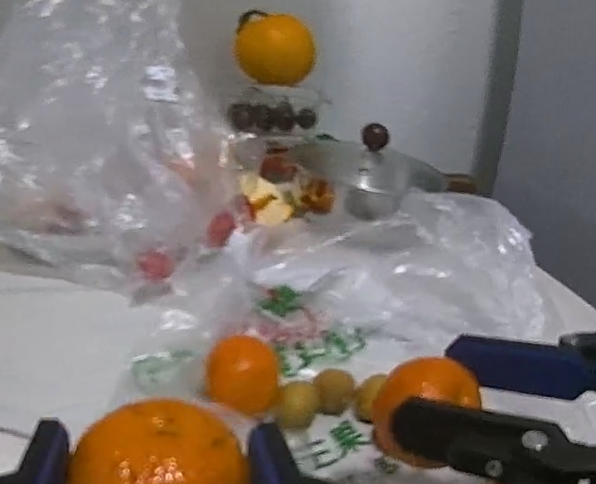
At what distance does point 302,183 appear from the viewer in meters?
0.50

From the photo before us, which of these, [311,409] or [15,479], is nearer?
[15,479]

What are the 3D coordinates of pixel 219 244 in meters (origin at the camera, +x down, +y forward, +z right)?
(0.002, 0.405, -0.063)

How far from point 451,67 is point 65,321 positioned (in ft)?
2.71

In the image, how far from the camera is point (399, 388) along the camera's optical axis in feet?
0.53

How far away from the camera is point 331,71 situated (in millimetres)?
761

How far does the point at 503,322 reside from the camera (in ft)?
1.08

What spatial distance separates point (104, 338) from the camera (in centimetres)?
30.9

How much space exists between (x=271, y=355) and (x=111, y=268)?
161 millimetres

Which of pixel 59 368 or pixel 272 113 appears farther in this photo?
pixel 272 113

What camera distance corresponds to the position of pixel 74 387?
0.26 metres

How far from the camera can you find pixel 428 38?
0.83 metres

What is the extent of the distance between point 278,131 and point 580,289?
471 millimetres

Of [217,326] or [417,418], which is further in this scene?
[217,326]

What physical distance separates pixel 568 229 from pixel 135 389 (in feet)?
2.06

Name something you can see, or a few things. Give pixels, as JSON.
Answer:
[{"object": "crumpled clear bag", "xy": [75, 123]}]

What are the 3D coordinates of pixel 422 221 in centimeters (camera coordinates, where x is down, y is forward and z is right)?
(-1.5, 34.9, 8.8)

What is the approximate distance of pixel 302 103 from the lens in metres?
0.62
